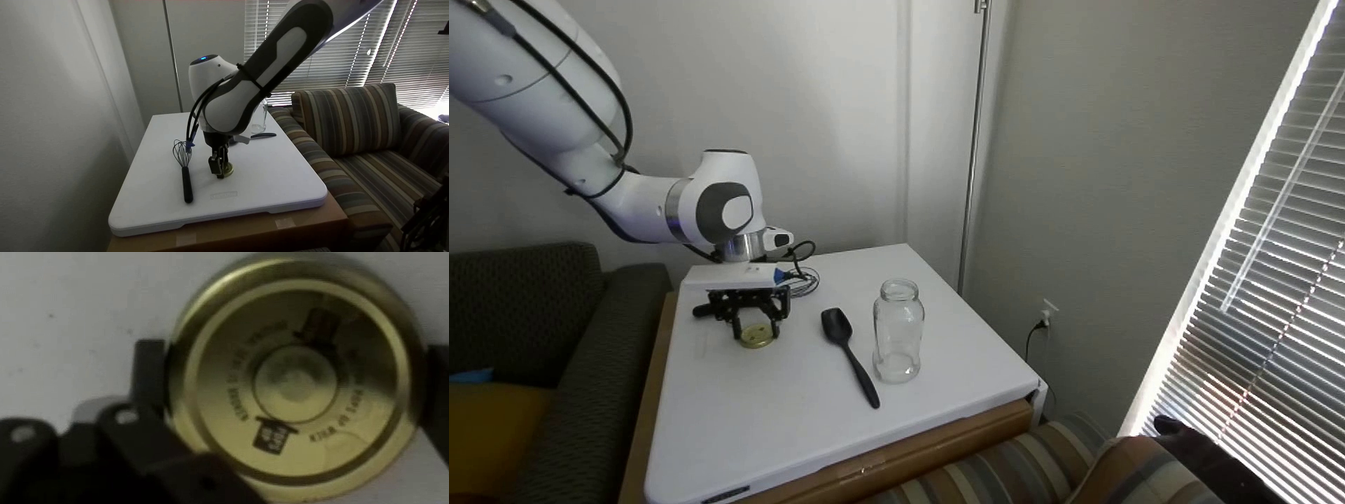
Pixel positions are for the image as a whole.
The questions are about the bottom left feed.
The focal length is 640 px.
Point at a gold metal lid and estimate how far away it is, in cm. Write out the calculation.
Position in the image: (297, 454)
Endpoints: (192, 299), (407, 445)
Size in pixels = sqrt((407 - 192)**2 + (445 - 299)**2) = 260 px
Physical size ~ 6.4 cm
Depth = focal length * physical size / size in pixels = 640 * 6.4 / 260 = 15.8 cm
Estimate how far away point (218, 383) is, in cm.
15.5
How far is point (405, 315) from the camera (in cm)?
15.1
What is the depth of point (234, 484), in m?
0.09
